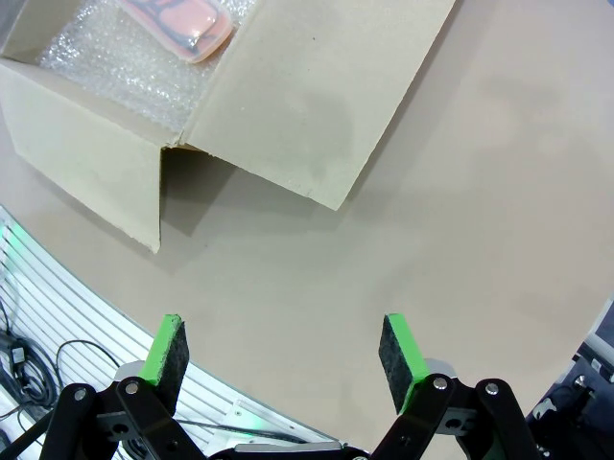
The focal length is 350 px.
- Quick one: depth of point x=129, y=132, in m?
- 0.199 metres
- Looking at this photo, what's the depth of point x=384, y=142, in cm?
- 27.8 centimetres
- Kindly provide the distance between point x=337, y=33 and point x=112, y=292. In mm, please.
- 336 millimetres
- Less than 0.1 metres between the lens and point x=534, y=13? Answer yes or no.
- No
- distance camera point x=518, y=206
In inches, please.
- 10.6 inches
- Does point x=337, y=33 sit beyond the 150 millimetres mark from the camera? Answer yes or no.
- Yes
